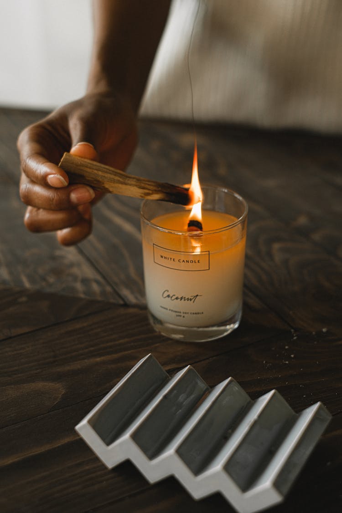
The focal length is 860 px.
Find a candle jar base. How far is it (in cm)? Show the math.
Location: (196, 332)
Opposite edges: (155, 329), (237, 327)
Size in pixels = √((237 − 155)² + (329 − 327)²) = 82 px
Actual size ≈ 6.3 cm
Depth = focal length × actual size ÷ size in pixels = 860 × 6.3 ÷ 82 = 66.1 cm
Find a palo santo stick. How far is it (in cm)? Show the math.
Location: (120, 181)
Opposite edges: (59, 164), (191, 201)
Size in pixels = √((191 − 59)² + (201 − 164)²) = 137 px
Actual size ≈ 10.0 cm
Depth = focal length × actual size ÷ size in pixels = 860 × 10.0 ÷ 137 = 62.8 cm
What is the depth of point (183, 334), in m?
0.659
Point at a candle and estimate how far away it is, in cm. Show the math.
Location: (194, 266)
Opposite edges: (190, 340), (204, 188)
Size in pixels = √((204 − 190)² + (340 − 188)²) = 153 px
Actual size ≈ 11.5 cm
Depth = focal length × actual size ÷ size in pixels = 860 × 11.5 ÷ 153 = 64.6 cm
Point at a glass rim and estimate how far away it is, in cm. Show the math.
Location: (200, 232)
Opposite edges: (144, 221), (247, 208)
Size in pixels = √((247 − 144)² + (221 − 208)²) = 104 px
Actual size ≈ 7.7 cm
Depth = focal length × actual size ÷ size in pixels = 860 × 7.7 ÷ 104 = 63.7 cm
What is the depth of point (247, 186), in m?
0.909
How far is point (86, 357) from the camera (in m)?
0.646
